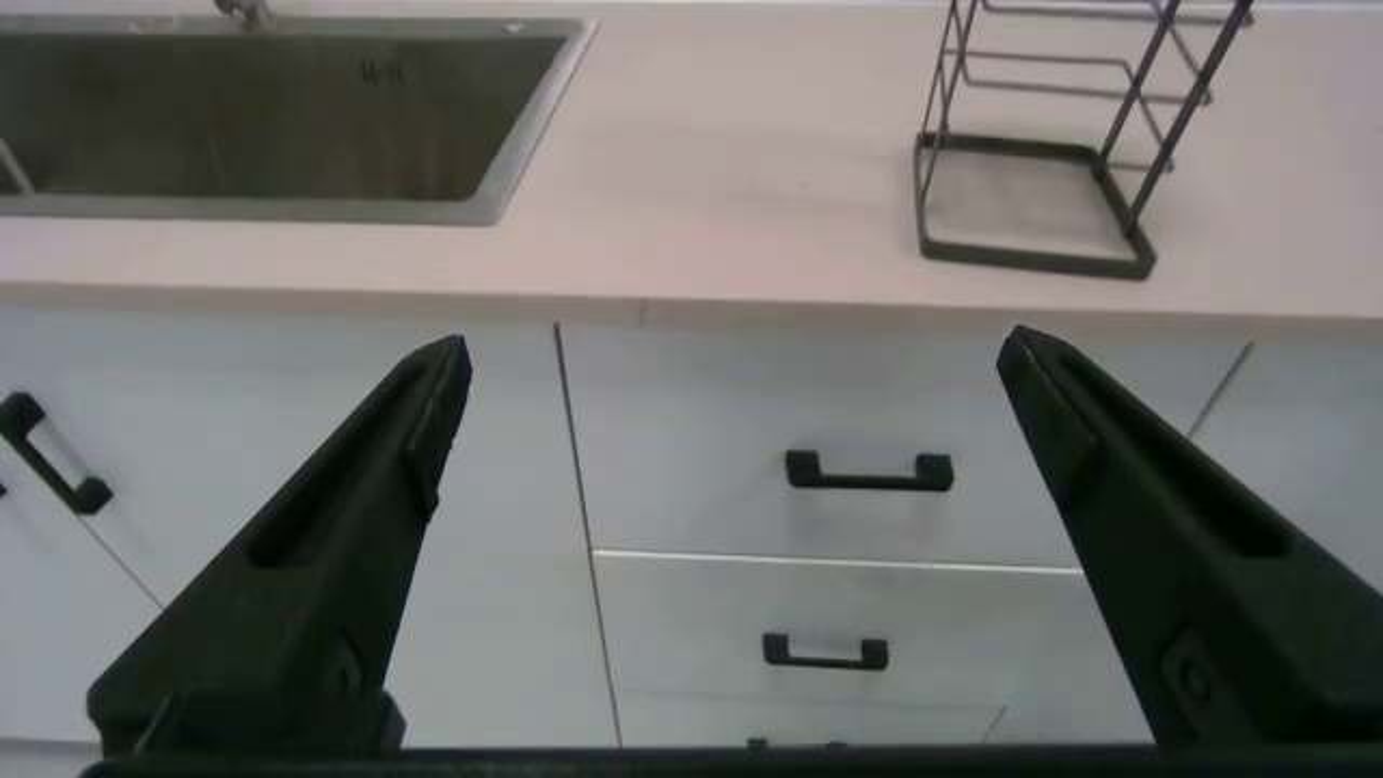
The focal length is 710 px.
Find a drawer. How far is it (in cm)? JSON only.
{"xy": [664, 720], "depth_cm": 66.5}
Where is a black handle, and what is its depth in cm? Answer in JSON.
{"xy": [83, 504], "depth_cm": 45.9}
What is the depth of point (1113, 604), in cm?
9.7
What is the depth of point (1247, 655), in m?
0.072
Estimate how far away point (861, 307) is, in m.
0.321
